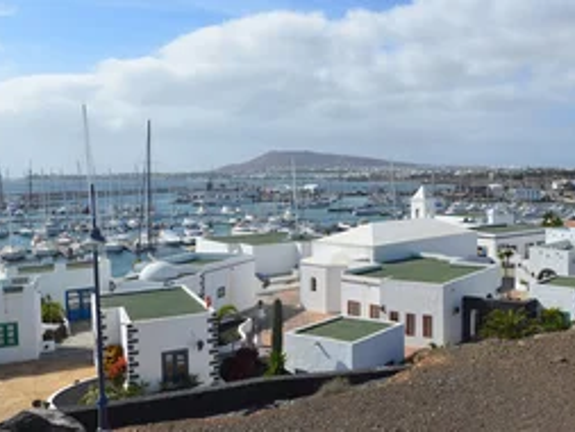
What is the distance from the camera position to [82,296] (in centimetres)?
2962

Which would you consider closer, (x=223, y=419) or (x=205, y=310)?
(x=223, y=419)

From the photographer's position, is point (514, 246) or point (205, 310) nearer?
point (205, 310)

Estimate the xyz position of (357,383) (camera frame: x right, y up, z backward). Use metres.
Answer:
(1.77, -4.37, -19.36)

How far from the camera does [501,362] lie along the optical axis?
19.8 meters

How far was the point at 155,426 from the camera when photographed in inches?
622

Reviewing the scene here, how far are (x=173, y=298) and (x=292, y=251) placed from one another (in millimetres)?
18636

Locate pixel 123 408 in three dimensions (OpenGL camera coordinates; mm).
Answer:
(-3690, -4333, -15887)

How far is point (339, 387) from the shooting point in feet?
60.0

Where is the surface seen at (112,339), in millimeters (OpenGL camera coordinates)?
(-5758, -4081, -23140)

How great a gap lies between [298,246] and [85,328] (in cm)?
1610

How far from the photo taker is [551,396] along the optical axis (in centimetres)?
1689

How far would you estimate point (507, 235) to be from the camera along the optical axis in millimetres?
44329

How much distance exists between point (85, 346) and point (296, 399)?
1006cm

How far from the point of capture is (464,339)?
27514mm

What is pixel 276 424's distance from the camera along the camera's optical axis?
15422mm

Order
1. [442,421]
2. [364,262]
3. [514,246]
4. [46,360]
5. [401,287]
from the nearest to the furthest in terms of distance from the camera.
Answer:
[442,421], [46,360], [401,287], [364,262], [514,246]

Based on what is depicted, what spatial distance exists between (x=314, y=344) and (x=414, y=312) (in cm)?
691

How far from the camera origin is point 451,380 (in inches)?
713

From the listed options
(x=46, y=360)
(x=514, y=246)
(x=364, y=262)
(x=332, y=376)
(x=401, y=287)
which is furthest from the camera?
(x=514, y=246)

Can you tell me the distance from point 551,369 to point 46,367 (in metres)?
14.5

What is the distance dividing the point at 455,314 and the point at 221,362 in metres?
9.75

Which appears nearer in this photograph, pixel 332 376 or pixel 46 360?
pixel 332 376
